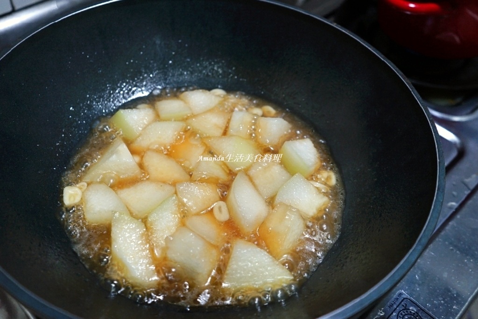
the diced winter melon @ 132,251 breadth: 3cm
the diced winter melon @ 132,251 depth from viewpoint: 38cm
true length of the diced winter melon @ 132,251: 6cm
